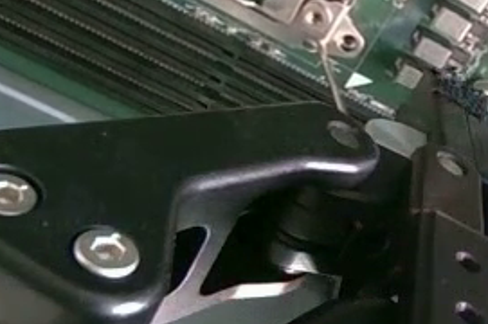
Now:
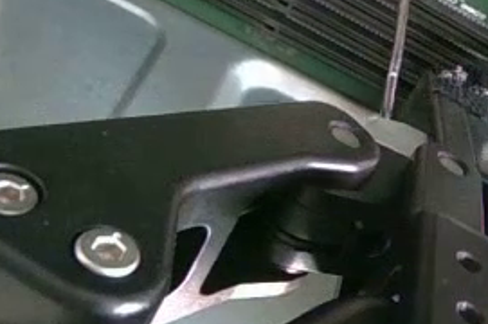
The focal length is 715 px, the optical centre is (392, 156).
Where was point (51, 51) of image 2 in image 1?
out of view
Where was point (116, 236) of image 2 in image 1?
on the gripper
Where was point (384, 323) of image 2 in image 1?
on the gripper
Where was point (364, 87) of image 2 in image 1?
hidden
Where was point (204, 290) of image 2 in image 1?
on the gripper
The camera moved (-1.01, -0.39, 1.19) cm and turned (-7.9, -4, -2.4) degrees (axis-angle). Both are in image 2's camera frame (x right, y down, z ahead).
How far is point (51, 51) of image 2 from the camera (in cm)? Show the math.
Same point in image 1: out of view, so can't triangulate
Estimated depth ≈ 18.8 cm
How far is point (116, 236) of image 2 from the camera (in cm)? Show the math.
Same point in image 1: it moves with the camera, so can't triangulate
Estimated depth ≈ 7.4 cm
